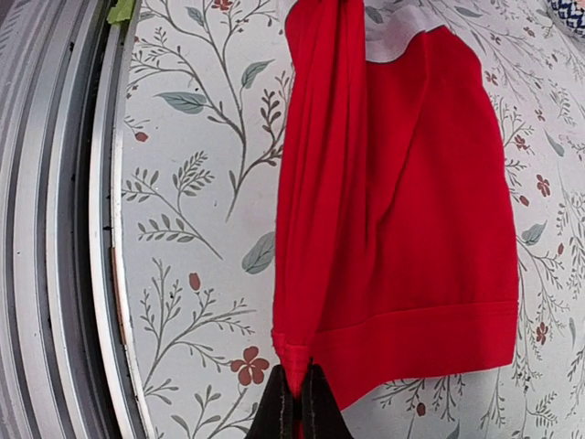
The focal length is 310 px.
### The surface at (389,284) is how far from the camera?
approx. 14.7 centimeters

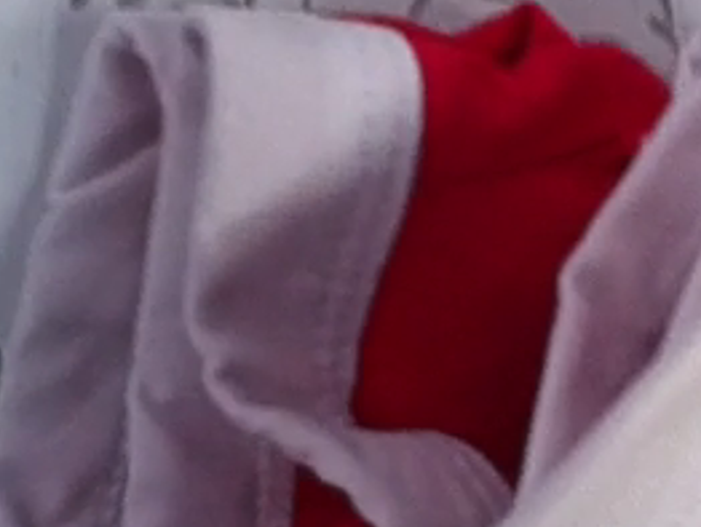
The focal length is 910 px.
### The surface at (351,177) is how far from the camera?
approx. 8.0 centimeters

